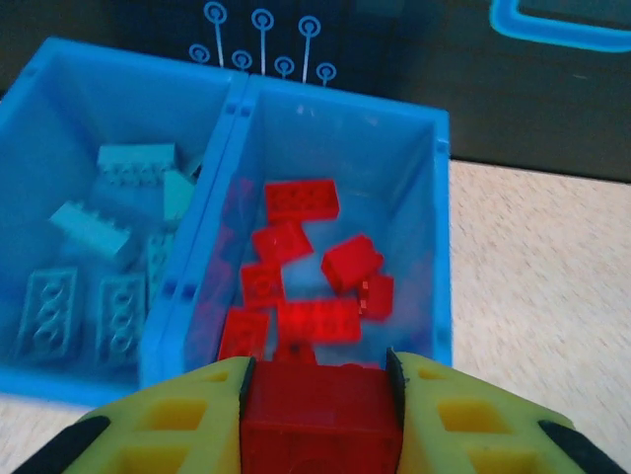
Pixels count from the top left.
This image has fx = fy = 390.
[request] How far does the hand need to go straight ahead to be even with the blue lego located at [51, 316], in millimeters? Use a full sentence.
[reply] The axial distance from the jaws to the blue lego located at [51, 316] is 155 mm.
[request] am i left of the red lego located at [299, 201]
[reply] no
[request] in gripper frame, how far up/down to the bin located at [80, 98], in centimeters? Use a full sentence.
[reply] For the arm to point straight at the bin located at [80, 98], its up/down shift in the tool frame is 3 cm up.
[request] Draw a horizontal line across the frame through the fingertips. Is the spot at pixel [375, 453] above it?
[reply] No.
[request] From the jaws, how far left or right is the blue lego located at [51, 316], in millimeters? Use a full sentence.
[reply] To line the gripper up with the blue lego located at [51, 316], it needs to move 202 mm left.
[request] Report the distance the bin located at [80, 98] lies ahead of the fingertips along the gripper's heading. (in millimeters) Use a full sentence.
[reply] The fingertips would draw level with the bin located at [80, 98] after a forward move of 243 mm.
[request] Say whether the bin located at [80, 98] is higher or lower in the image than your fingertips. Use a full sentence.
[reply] In the image, the bin located at [80, 98] appears higher than the fingertips.
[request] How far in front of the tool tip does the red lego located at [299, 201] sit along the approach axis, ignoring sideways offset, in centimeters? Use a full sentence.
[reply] For the fingertips to be even with the red lego located at [299, 201], the arm must advance 25 cm.
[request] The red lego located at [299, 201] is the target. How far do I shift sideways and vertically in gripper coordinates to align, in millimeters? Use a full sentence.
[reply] The alignment correction needed for the red lego located at [299, 201] in gripper coordinates is 20 mm left and 55 mm down.
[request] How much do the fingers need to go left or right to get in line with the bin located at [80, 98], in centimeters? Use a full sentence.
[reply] The arm's lateral step to align the jaws with the bin located at [80, 98] is 19 cm left.
